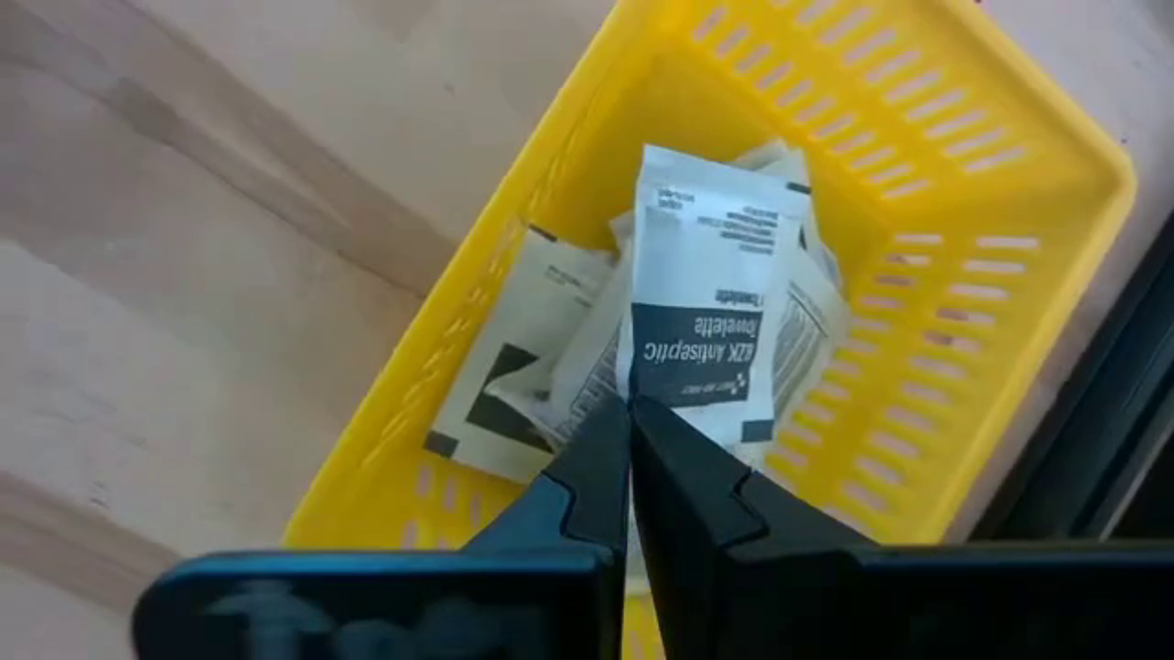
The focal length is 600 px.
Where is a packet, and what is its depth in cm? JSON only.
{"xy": [483, 433], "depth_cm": 13.6}
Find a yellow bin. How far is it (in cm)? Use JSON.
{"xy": [976, 184], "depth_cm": 14.7}
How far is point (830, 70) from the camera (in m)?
0.142
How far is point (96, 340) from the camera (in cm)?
13.5
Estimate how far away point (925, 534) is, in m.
0.123
